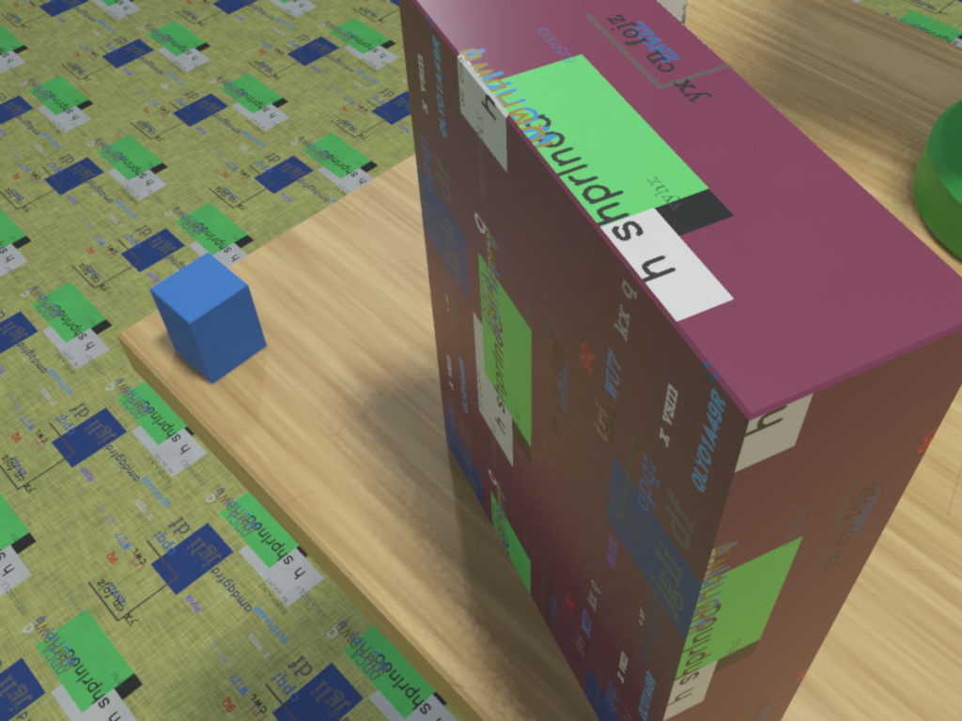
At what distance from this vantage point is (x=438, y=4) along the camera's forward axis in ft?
0.88

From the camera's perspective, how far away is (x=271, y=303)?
1.660ft

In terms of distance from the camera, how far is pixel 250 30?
7.322 feet

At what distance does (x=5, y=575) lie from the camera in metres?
1.39

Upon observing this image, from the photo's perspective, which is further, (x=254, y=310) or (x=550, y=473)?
(x=254, y=310)

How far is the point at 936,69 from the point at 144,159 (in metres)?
1.65

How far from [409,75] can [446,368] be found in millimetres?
129

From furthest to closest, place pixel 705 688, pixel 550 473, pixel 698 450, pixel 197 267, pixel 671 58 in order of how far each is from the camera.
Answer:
pixel 197 267, pixel 550 473, pixel 705 688, pixel 671 58, pixel 698 450

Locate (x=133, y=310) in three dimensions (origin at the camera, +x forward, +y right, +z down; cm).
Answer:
(170.2, -58.6, -8.5)

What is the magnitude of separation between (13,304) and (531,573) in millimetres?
1577

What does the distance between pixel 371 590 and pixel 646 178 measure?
0.787 feet

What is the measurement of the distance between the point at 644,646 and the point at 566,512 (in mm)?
47

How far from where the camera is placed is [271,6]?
229.2 centimetres

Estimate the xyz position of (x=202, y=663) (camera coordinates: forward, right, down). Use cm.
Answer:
(129.9, -35.9, 39.1)

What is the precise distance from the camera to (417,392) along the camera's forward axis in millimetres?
467

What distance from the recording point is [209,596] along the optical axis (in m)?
1.36

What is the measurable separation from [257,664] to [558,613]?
1.03 m

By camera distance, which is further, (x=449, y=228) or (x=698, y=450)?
(x=449, y=228)

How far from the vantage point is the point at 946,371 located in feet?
0.66

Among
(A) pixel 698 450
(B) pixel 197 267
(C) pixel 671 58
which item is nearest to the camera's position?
(A) pixel 698 450

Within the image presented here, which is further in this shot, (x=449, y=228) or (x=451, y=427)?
(x=451, y=427)

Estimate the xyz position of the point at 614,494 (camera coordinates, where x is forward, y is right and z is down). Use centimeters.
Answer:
(26.1, 3.5, 3.5)

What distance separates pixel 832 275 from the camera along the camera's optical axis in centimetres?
19.9
